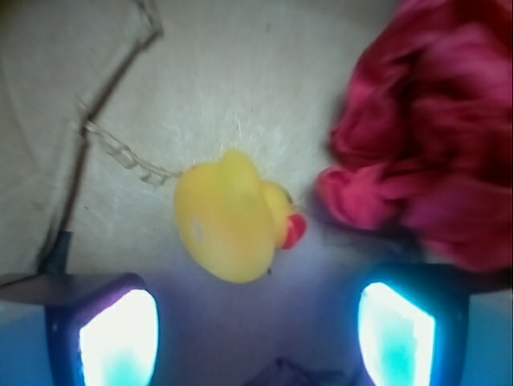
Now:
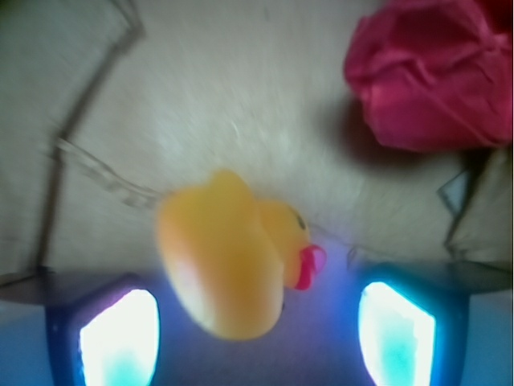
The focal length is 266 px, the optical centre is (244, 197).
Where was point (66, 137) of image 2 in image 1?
[92, 120]
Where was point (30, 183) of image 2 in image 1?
[57, 157]
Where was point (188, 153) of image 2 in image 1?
[197, 140]
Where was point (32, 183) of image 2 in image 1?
[59, 158]
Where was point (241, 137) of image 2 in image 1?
[241, 130]
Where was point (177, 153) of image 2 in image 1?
[187, 139]
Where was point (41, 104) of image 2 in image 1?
[69, 90]
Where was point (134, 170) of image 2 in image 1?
[150, 151]
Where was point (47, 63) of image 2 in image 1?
[76, 54]
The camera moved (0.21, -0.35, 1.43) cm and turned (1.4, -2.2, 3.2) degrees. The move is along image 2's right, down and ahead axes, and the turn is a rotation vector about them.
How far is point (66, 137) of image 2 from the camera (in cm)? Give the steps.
Match in image 1: (92, 120)
Lens distortion: too large to triangulate
Depth: about 6.8 cm
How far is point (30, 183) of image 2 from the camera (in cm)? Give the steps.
Match in image 1: (57, 157)
Lens distortion: too large to triangulate
Depth: about 6.8 cm
